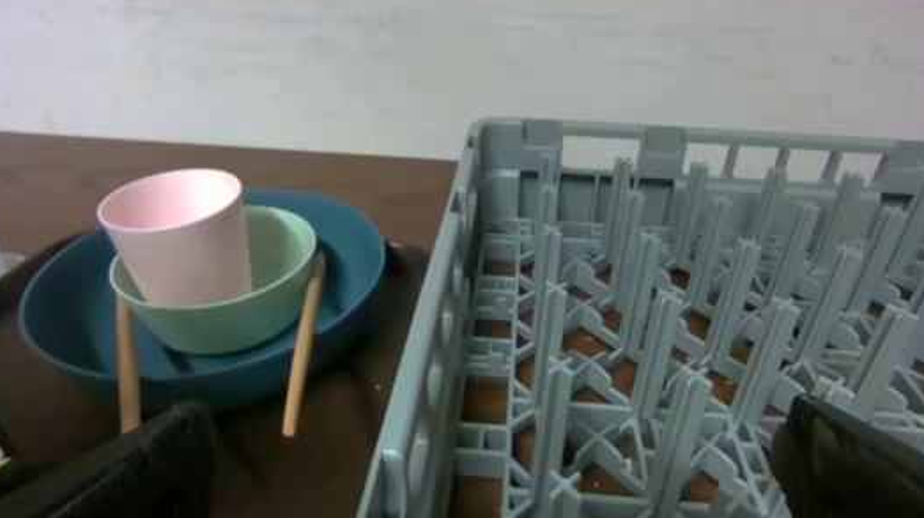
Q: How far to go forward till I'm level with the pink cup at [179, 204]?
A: Roughly 252 mm
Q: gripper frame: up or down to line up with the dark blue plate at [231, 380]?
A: Down
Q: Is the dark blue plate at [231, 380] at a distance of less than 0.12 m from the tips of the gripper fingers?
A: No
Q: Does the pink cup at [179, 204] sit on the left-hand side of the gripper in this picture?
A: Yes
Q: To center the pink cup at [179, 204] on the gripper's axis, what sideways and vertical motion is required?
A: Left by 188 mm, down by 53 mm
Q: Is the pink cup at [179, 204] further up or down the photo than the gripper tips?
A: Up
